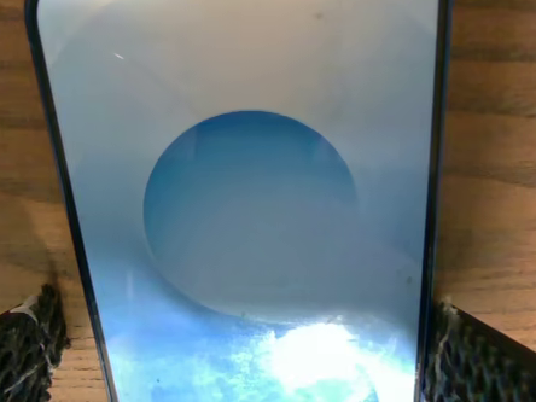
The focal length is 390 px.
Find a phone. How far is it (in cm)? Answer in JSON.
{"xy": [242, 81], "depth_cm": 7.6}
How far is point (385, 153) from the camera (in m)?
0.081
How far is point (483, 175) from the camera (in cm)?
8.6
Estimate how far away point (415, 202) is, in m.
0.085
